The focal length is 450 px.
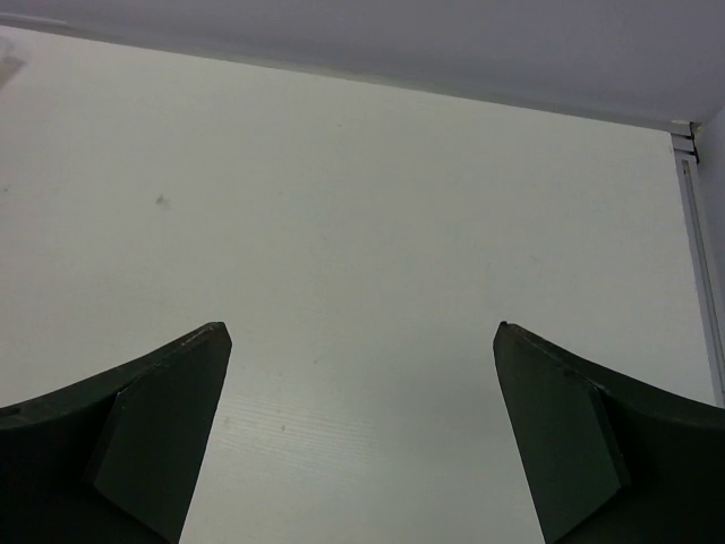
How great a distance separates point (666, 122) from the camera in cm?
61.9

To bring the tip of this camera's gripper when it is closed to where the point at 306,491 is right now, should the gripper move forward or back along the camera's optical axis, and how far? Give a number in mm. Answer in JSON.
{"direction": "forward", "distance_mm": 231}

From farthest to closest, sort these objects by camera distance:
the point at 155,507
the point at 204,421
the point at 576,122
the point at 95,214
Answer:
the point at 576,122
the point at 95,214
the point at 204,421
the point at 155,507

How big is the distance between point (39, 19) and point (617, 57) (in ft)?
2.804

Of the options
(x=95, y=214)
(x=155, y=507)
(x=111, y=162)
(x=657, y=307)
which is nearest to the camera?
(x=155, y=507)

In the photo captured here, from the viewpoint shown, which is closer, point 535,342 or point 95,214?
point 535,342

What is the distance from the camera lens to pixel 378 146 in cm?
56.9

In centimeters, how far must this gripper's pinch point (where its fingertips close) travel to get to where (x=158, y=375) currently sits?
6.7

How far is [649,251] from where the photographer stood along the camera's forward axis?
1.639 feet

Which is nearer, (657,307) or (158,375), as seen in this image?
(158,375)

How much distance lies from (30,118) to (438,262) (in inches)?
22.41

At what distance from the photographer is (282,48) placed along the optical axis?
663 millimetres

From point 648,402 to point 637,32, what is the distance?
0.621 m

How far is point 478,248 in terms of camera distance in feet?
1.635

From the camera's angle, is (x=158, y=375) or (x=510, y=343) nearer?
(x=158, y=375)

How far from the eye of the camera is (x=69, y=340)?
1.449 ft

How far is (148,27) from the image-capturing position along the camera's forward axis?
2.229 ft

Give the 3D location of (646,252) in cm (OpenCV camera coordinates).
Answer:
(32.5, -2.0, 49.9)

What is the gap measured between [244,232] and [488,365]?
29.8 centimetres

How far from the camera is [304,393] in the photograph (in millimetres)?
420

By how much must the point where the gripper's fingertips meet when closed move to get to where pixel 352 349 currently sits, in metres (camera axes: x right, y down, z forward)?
(-0.006, 0.058, 0.292)

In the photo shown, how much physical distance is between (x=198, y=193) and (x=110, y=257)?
0.122 metres

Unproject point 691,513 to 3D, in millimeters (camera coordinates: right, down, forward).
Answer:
(46, 34, 62)

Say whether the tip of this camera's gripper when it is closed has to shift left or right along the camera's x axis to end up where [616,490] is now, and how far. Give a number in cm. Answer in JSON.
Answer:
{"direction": "right", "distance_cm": 4.4}

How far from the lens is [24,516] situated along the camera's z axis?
0.212 feet

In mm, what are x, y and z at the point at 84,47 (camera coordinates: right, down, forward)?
(-410, -333, 659)

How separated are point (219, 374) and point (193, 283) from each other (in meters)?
0.357
